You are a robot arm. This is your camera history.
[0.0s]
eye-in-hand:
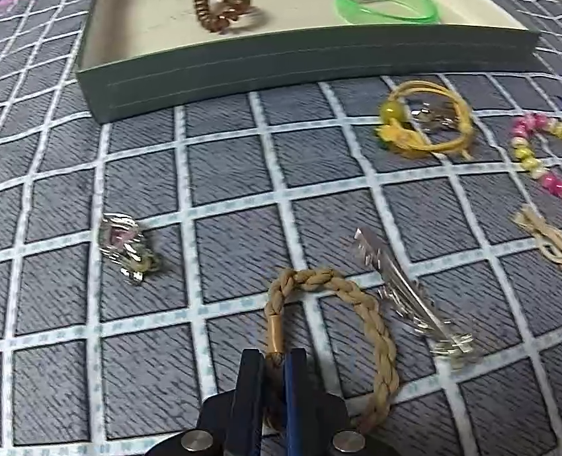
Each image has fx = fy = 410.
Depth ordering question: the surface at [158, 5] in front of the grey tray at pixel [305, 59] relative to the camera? No
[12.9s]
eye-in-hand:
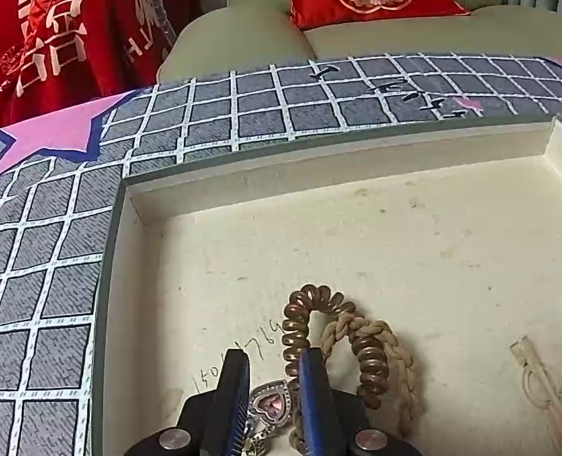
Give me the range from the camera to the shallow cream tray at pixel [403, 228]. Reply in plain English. The shallow cream tray at pixel [403, 228] sits about 21.1 cm away.
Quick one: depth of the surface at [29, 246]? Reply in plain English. 23.5 cm.
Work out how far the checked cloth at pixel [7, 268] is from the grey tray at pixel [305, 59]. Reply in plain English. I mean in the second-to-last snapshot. Straight line: 17.4 cm.
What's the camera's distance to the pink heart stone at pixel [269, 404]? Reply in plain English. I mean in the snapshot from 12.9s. Maybe 14.5 cm.
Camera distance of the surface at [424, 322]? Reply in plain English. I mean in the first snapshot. It's roughly 13.2 cm from the lens.
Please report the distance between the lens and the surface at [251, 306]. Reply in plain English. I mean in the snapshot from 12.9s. Roughly 18.5 cm.
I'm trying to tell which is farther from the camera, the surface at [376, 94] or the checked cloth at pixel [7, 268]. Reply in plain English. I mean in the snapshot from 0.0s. Probably the surface at [376, 94].
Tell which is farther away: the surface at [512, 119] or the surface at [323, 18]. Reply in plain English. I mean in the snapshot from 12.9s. Probably the surface at [323, 18].
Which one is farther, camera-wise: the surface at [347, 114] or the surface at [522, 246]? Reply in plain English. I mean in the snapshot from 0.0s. The surface at [347, 114], by depth.
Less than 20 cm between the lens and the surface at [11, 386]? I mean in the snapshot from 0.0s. Yes
